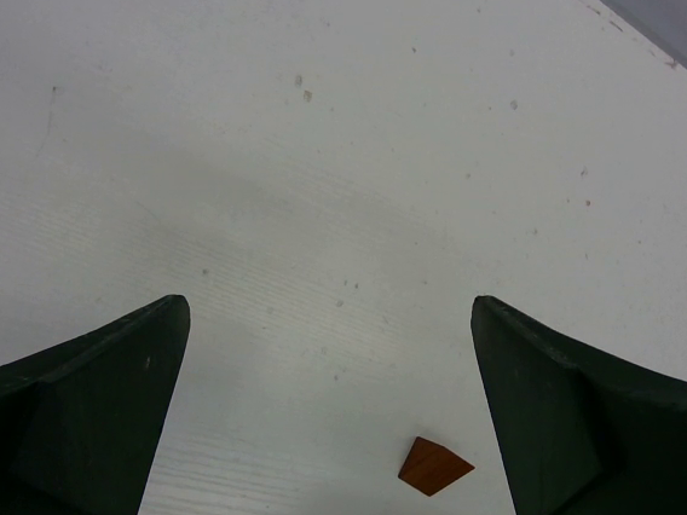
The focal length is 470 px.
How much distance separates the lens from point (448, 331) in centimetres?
33.3

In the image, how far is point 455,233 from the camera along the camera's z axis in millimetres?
345

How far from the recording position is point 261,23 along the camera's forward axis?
304 mm

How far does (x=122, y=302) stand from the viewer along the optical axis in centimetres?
25.3

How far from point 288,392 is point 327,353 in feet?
0.109

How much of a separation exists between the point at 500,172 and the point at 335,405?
21.9cm

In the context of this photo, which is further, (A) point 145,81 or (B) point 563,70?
(B) point 563,70

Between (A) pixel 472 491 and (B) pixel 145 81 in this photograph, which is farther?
(A) pixel 472 491

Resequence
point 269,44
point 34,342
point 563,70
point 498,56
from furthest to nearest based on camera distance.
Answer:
point 563,70 > point 498,56 > point 269,44 > point 34,342

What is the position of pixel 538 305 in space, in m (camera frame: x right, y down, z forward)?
(0.155, 0.038, 0.371)

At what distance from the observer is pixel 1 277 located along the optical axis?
23.3cm

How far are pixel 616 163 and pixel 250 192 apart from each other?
0.342m

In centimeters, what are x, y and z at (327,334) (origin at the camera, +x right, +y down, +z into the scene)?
(-1.0, 4.8, 29.7)

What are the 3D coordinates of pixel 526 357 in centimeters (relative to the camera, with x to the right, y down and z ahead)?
(4.1, 2.2, 10.6)

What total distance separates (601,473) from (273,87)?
0.283 m

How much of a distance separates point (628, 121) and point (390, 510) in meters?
0.406

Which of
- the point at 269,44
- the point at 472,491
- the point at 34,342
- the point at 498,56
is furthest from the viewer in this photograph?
the point at 498,56

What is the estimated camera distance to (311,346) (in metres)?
0.292

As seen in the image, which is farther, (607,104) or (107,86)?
(607,104)

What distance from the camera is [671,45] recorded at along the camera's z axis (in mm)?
497

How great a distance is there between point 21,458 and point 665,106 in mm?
578

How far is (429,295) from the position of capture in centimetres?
33.1

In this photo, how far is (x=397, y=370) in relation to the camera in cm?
31.4
